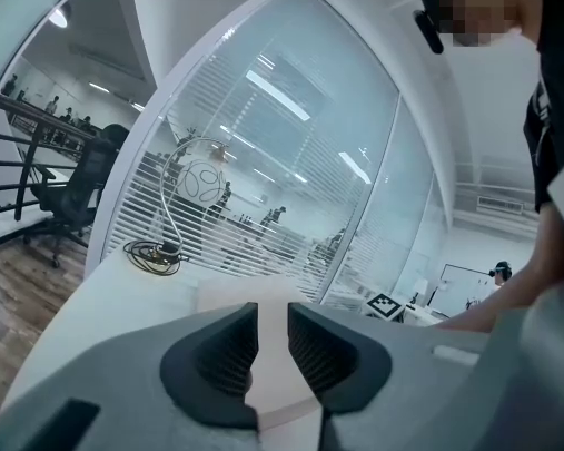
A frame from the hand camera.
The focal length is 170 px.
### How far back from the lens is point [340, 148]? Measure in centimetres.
78.5 cm

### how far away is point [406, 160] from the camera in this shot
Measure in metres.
1.108 m

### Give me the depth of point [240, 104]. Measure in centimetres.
52.8 cm

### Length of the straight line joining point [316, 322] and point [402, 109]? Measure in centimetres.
157.4 cm

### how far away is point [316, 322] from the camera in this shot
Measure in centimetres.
7.7 cm

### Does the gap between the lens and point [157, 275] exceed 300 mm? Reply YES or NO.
YES

